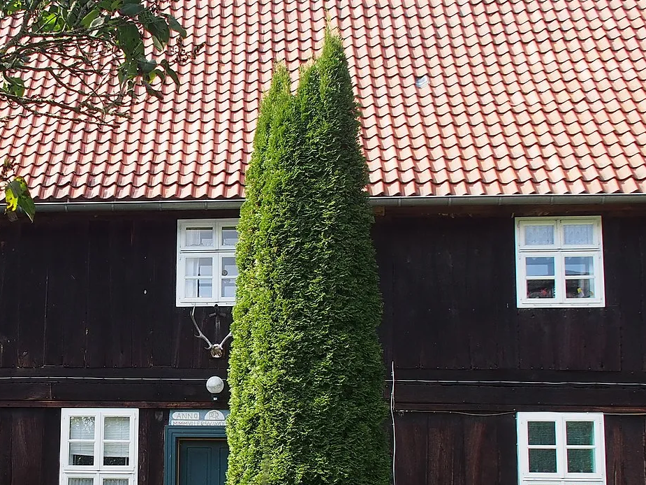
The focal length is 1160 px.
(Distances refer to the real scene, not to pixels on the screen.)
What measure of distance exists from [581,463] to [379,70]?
274 inches

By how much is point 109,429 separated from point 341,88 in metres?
6.54

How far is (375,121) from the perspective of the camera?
17.8 meters

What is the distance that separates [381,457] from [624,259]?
20.8ft

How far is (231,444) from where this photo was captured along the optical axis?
12.0 metres

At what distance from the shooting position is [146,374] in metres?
16.1

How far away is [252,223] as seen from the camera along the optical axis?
12386 mm

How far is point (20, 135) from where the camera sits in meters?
18.1

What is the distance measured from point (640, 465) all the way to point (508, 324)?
2513 mm

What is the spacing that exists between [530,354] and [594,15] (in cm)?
674

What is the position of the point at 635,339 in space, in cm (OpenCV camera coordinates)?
(416, 133, 1610)

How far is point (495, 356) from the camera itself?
52.6 feet

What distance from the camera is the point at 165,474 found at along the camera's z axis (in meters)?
15.8

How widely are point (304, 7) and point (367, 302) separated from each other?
975 centimetres

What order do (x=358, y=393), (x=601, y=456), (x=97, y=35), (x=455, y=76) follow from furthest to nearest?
(x=455, y=76) > (x=601, y=456) > (x=358, y=393) > (x=97, y=35)

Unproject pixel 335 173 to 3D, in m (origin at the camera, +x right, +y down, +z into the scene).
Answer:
(0.12, -0.69, 11.97)

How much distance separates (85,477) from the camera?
16.0 metres

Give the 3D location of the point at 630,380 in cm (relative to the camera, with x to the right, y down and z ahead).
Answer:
(408, 186, 1597)

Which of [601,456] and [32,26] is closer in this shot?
[32,26]

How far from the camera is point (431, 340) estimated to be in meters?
16.1

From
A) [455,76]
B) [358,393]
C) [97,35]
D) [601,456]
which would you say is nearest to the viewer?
[97,35]

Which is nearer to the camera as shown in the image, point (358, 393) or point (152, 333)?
point (358, 393)

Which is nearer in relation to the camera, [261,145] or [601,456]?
[261,145]
